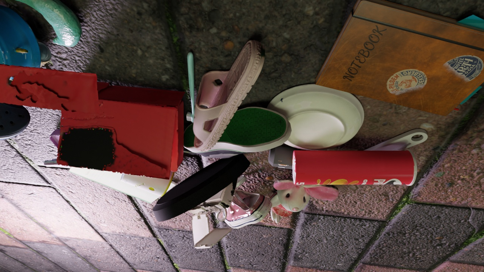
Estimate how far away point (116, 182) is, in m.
0.948
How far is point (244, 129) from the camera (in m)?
0.634
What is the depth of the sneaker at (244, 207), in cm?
87.6
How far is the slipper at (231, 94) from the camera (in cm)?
57.9
